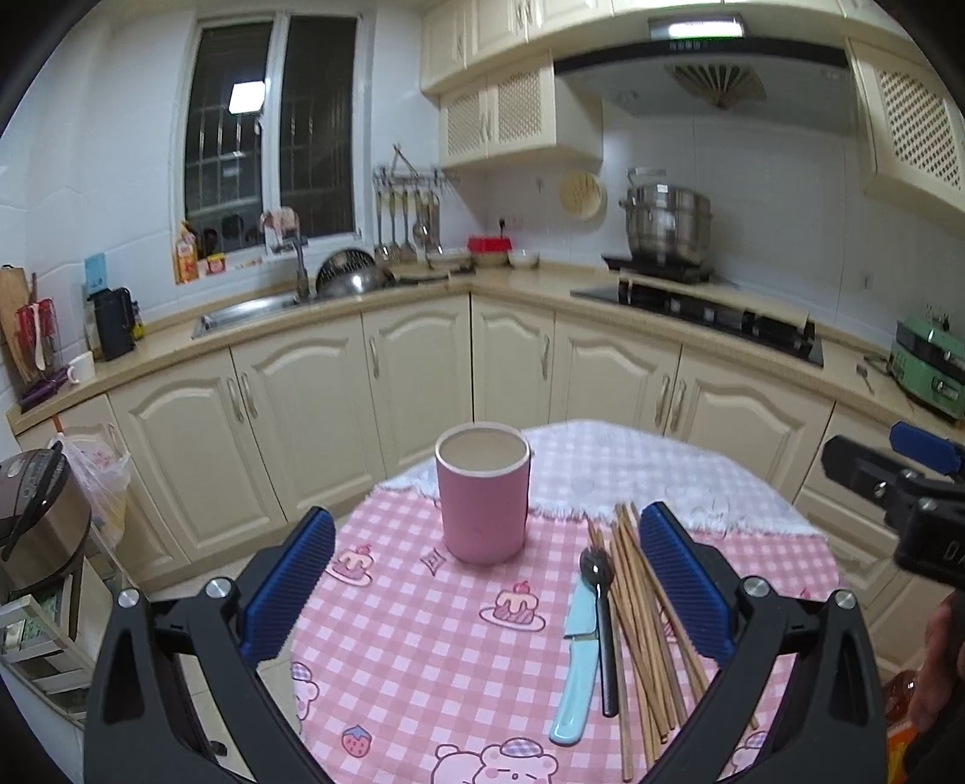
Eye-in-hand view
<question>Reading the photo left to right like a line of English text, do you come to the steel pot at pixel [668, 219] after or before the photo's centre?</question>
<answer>After.</answer>
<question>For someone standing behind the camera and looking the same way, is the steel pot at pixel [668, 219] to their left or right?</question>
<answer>Right.</answer>
